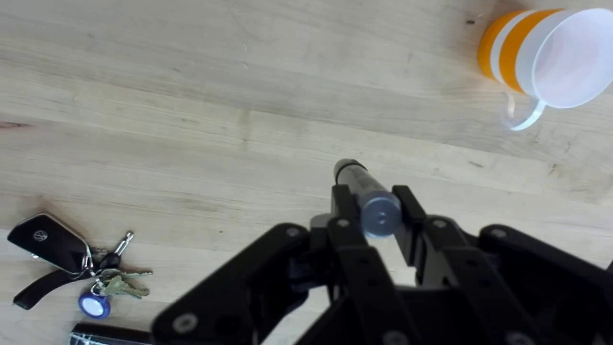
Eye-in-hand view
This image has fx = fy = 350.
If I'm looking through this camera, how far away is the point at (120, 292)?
From the lens, the point at (120, 292) is about 15.6 inches away.

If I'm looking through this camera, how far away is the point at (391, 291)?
From the lens, the point at (391, 291) is about 3.4 inches away.

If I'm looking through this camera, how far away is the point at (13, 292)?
From the lens, the point at (13, 292) is about 15.5 inches away.

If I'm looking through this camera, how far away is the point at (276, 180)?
From the lens, the point at (276, 180) is about 14.5 inches away.

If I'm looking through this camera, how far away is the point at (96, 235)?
From the lens, the point at (96, 235) is about 14.7 inches away.

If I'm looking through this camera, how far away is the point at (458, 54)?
From the lens, the point at (458, 54) is about 13.1 inches away.

